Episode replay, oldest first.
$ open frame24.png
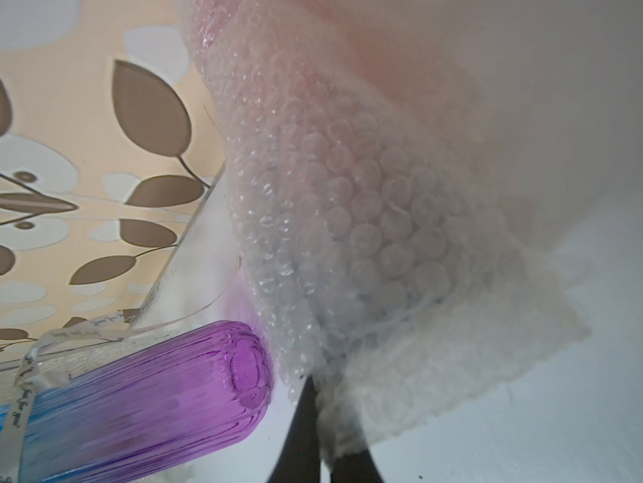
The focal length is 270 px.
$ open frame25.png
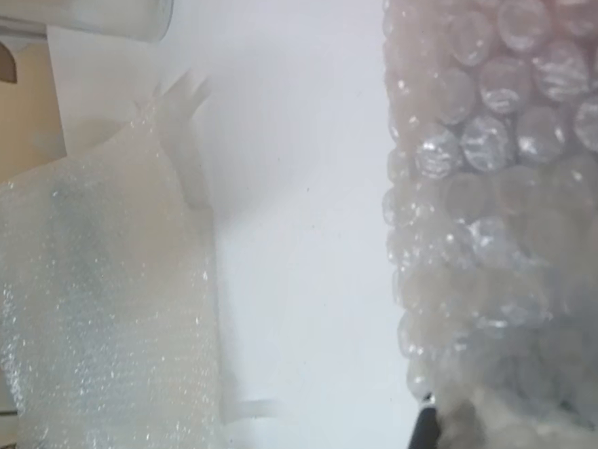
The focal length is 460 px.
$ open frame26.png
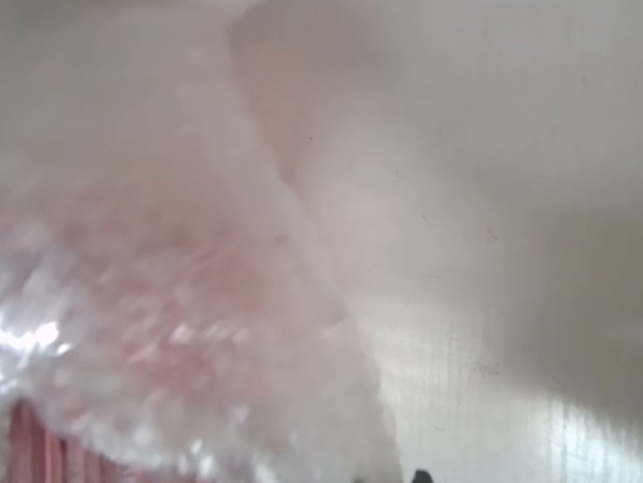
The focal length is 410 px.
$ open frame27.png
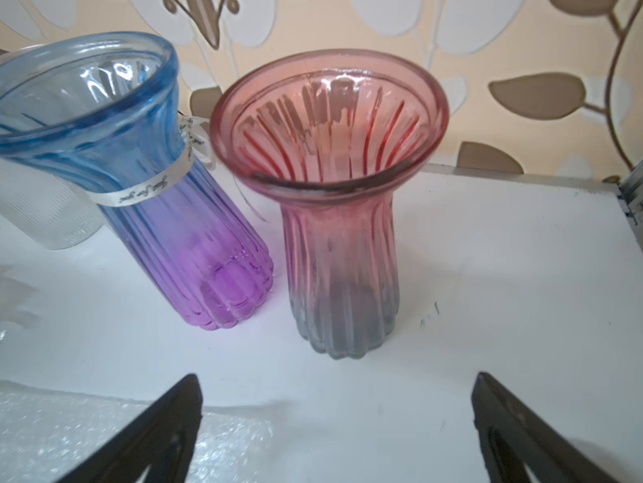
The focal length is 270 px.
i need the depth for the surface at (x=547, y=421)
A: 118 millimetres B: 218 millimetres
B
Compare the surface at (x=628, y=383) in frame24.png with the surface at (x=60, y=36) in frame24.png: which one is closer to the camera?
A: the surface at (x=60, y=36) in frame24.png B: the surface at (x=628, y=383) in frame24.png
B
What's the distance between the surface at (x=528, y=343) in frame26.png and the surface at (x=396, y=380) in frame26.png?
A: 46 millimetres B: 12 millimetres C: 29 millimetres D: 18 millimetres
A
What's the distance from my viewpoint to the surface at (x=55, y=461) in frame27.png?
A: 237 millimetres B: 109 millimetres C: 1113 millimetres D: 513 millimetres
A
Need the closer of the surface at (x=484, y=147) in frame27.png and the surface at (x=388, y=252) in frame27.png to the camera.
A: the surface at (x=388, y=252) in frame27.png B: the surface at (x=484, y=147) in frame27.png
A
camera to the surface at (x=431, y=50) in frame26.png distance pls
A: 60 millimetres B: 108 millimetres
B
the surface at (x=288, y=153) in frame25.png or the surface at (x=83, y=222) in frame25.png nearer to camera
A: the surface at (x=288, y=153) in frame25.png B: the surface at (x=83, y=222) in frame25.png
A
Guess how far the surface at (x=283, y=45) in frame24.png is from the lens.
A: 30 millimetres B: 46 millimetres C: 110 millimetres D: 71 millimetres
C
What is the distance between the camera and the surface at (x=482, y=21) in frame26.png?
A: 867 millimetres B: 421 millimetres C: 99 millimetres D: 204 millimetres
C
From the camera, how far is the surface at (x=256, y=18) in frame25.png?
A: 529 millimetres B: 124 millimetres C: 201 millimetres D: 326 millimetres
D
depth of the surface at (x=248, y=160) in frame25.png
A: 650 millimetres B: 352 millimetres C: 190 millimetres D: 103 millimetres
B
